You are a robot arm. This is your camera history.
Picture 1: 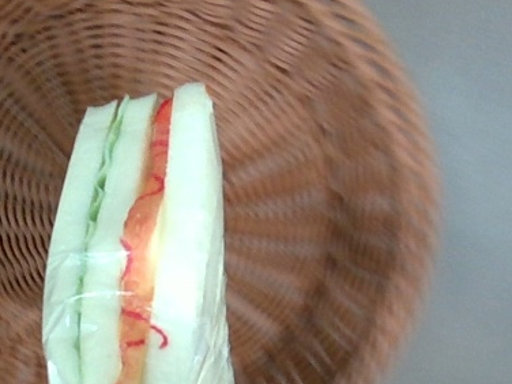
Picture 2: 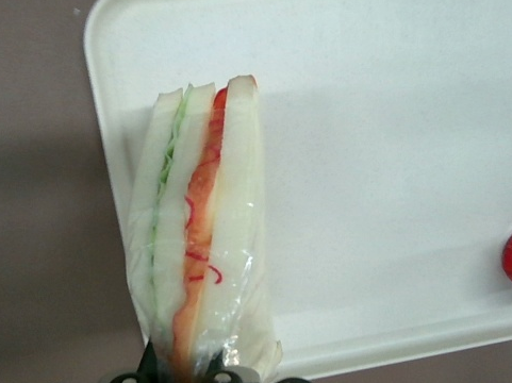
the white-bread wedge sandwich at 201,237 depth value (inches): 5.2
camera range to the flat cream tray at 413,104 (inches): 10.7
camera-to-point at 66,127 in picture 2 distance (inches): 9.6
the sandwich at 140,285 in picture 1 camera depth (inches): 5.1
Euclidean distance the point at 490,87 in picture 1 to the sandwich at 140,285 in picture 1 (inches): 9.3
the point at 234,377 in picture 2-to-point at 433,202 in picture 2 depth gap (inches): 6.9
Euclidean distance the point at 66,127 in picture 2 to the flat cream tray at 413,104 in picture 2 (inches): 8.6
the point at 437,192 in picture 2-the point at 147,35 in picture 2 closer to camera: point at 147,35 in picture 2
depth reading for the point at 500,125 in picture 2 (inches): 11.3
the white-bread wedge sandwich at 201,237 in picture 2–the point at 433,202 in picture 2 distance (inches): 8.4
